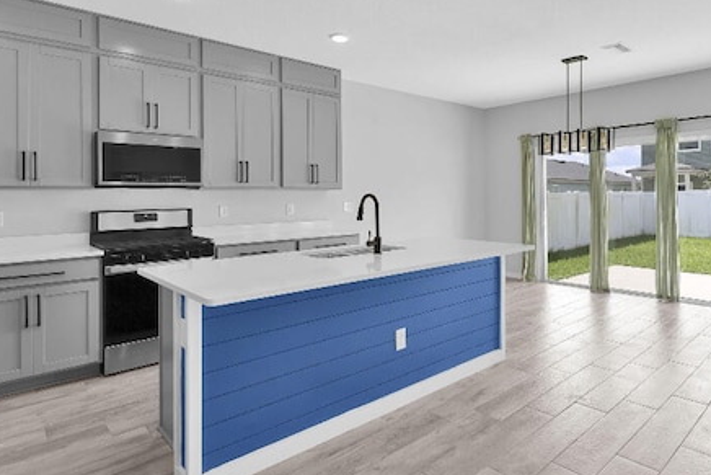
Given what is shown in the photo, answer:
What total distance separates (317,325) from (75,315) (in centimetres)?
202

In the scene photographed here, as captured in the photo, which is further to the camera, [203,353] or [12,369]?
[12,369]

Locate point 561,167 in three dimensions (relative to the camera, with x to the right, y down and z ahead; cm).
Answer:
(347, -117, 763)

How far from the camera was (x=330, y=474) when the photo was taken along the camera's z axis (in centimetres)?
241

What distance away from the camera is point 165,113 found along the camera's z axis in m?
4.28

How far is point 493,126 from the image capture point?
7.33 meters

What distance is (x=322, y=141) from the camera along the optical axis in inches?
209

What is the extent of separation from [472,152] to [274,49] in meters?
3.83

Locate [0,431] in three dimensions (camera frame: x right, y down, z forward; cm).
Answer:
(-192, 105, 307)

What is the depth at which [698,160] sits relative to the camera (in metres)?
5.24

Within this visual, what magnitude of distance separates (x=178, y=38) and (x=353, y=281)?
9.83 ft

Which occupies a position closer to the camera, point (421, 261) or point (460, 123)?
point (421, 261)

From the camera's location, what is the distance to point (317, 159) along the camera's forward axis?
17.4 feet

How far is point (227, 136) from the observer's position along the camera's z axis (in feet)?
15.3

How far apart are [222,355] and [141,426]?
1.02 meters

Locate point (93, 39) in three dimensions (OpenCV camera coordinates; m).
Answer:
(-1.98, -1.53, 3.89)

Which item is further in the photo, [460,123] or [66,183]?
[460,123]

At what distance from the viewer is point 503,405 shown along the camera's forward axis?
2970 millimetres

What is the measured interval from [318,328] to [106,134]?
251 centimetres

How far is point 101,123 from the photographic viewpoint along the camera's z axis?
13.1 ft

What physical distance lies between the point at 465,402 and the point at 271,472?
1223 millimetres

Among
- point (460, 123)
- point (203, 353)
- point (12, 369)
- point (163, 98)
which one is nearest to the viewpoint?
point (203, 353)

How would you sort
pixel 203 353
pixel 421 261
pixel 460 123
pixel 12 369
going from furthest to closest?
pixel 460 123
pixel 12 369
pixel 421 261
pixel 203 353
